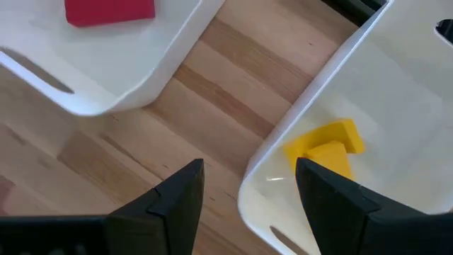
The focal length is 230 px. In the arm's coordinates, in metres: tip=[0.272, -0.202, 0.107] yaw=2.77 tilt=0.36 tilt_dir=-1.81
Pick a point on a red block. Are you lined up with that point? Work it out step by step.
Red block: at (88, 13)
Spot straight below the gripper: (247, 147)
Error right in the image ≈ -0.146 m
Error up in the image ≈ 0.123 m
Image right, in the arm's axes = (cos(yaw), sin(yaw)) = (cos(2.77), sin(2.77)) = (-0.932, 0.363)
Image up, in the arm's axes = (-sin(yaw), cos(yaw)) = (-0.363, -0.932)
Move = error right × image right + error up × image up = -0.146 × (-0.932, 0.363) + 0.123 × (-0.363, -0.932) = (0.091, -0.168) m
New position = tip + move = (0.272, -0.202) + (0.091, -0.168) = (0.363, -0.370) m
Distance to move = √(0.091² + (-0.168)²) = 0.191 m
Lined up (within 0.02 m)? 0.191 ≥ 0.02, so no
